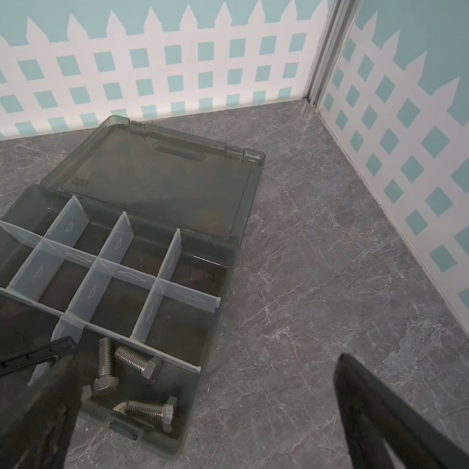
In camera terms, does the TCP go up or down to point at the silver threaded screw at pixel (156, 412)?
=> Down
How far ahead of your fingertips is the silver threaded screw at pixel (156, 412), counting only the way the gripper faces in centimetres?
=> 9.0 centimeters
The silver threaded screw at pixel (156, 412) sideways from the fingers: how far in centimetres?
=> Left: 4.8 centimeters
